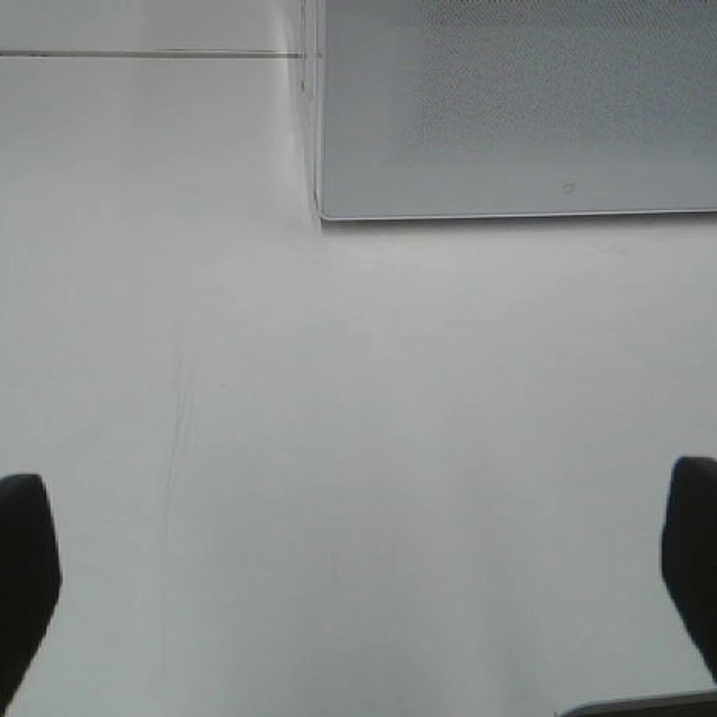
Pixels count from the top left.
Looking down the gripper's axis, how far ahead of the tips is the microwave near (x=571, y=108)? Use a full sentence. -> The fingertips would draw level with the microwave near (x=571, y=108) after a forward move of 423 mm.
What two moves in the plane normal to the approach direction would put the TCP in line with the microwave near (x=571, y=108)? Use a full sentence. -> Lining up the fingers on the microwave near (x=571, y=108) means moving them 141 mm right and 34 mm up.
